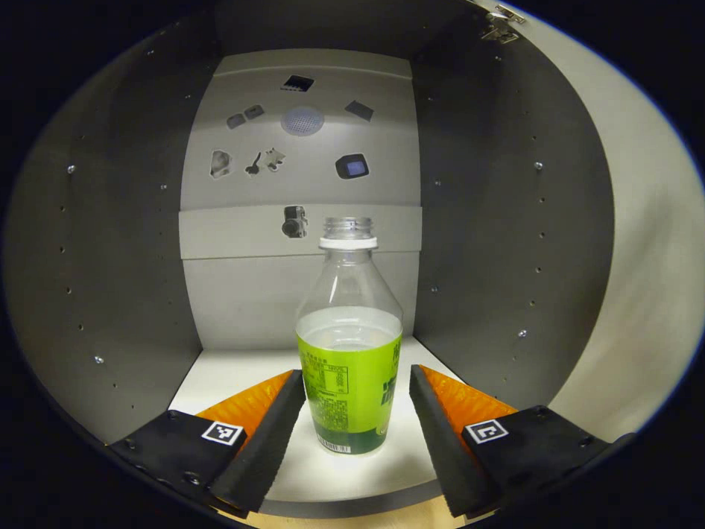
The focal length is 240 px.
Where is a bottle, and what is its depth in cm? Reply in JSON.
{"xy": [349, 311], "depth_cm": 12.1}
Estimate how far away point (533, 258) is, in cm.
15.7
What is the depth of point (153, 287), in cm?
19.8
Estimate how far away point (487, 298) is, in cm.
21.6
